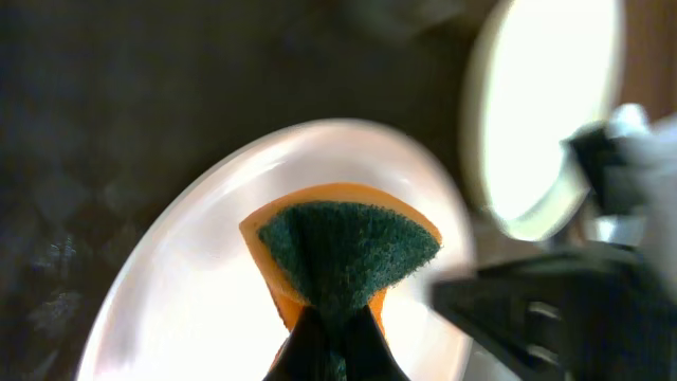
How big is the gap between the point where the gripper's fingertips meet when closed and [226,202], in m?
0.062

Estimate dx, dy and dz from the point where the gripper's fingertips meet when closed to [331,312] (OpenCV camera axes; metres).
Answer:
(-0.001, -0.005, -0.015)

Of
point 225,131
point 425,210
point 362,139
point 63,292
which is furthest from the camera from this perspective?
point 425,210

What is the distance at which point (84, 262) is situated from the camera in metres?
0.104

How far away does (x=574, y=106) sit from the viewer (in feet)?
0.954

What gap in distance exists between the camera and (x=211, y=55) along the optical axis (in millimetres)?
123

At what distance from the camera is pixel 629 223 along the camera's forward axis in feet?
0.488

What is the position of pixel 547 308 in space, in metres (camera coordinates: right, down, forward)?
(0.097, 0.054, 0.158)

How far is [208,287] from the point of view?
12.8cm

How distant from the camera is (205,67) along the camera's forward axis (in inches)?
4.83

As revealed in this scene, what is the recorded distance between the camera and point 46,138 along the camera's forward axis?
9.7cm

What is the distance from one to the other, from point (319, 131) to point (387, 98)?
50 millimetres

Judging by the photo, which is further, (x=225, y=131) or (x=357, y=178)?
(x=357, y=178)

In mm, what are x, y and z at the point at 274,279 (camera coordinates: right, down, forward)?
(-17, 23, 88)

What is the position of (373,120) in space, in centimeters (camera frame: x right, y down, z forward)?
(1.7, -3.6, 17.2)

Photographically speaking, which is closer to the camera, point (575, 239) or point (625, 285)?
point (625, 285)

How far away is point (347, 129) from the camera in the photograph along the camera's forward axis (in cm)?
15.6

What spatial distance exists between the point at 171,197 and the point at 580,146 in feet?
0.570

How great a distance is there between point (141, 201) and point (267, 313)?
0.067 m

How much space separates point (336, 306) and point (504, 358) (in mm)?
134

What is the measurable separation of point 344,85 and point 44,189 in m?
0.118

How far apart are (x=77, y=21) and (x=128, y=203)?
2.19 inches

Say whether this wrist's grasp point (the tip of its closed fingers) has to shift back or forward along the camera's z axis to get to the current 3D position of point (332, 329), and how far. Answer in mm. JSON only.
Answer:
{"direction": "back", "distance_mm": 18}

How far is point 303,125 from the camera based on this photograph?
0.481 feet

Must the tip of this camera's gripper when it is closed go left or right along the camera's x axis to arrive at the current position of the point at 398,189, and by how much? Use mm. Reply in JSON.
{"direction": "right", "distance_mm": 32}

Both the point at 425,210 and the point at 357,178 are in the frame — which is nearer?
the point at 357,178

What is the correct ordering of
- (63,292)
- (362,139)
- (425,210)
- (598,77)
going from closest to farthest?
(63,292) → (362,139) → (425,210) → (598,77)
